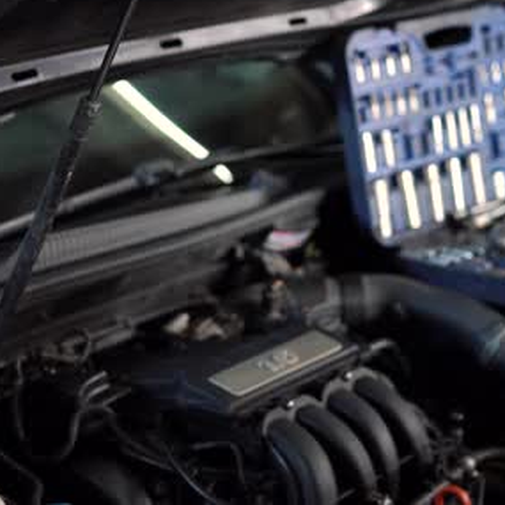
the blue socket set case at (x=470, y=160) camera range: 3.14 m
